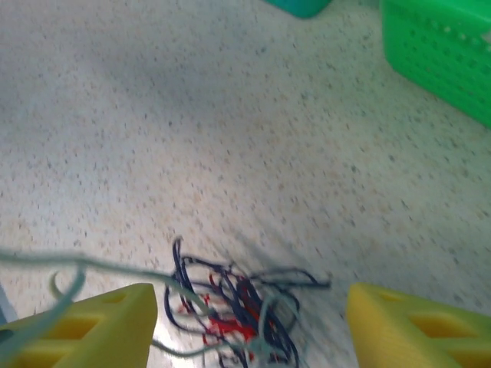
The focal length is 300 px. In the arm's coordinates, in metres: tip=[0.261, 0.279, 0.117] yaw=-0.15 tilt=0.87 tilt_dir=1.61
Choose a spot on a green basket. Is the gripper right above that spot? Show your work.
Green basket: at (437, 40)
Spot straight below the gripper: (285, 303)
Error right in the image ≈ 0.094 m
Error up in the image ≈ 0.128 m
Image right, in the arm's axes = (cos(yaw), sin(yaw)) = (cos(-0.15), sin(-0.15)) = (0.989, -0.149)
Image up, in the arm's axes = (-sin(yaw), cos(yaw)) = (0.149, 0.989)
Move = error right × image right + error up × image up = 0.094 × (0.989, -0.149) + 0.128 × (0.149, 0.989) = (0.112, 0.113) m
Target = tip + move = (0.261, 0.279) + (0.112, 0.113) = (0.373, 0.392) m
Length of the move = √(0.112² + 0.113²) = 0.159 m
Lined up (within 0.02 m)? 0.159 ≥ 0.02, so no
